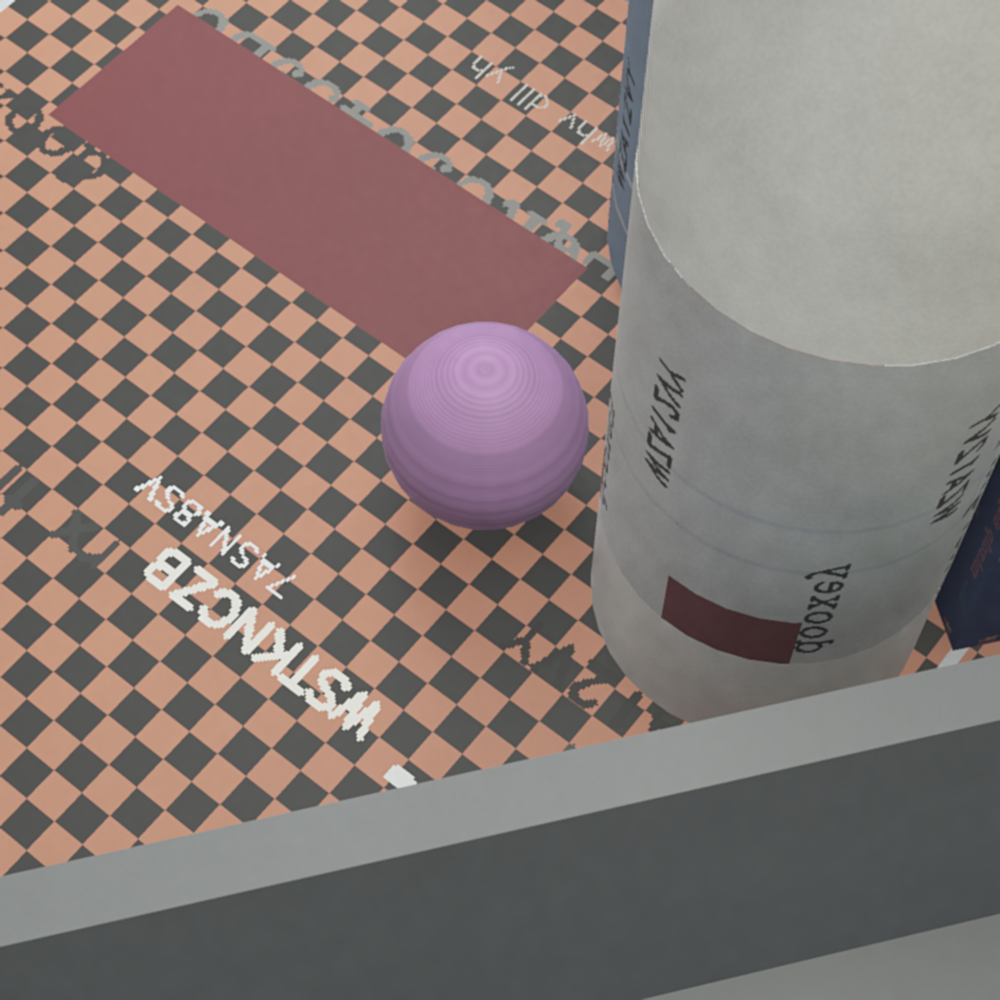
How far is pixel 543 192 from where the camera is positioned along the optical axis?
521 mm

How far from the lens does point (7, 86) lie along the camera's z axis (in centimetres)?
53.6

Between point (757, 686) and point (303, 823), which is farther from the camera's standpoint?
point (757, 686)

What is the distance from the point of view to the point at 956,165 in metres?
0.279

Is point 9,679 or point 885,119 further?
point 9,679

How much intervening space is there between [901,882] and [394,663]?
0.416ft

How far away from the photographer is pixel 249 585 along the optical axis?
1.523 feet

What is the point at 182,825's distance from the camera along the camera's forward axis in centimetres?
43.5

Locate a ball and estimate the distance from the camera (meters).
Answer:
(484,426), 0.435 meters

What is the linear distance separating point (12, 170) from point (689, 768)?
28.9 cm

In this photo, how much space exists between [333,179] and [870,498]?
0.217 meters

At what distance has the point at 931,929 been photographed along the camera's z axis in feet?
1.385

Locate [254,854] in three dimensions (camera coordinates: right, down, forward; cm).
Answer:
(-3.7, 5.4, 30.7)

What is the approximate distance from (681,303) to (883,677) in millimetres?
141

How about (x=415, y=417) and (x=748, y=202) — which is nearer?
(x=748, y=202)

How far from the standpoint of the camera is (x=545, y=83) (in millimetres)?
539

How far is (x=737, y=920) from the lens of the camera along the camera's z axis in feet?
1.252

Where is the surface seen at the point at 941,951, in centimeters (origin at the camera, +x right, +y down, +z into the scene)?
(9.2, 9.4, 42.1)
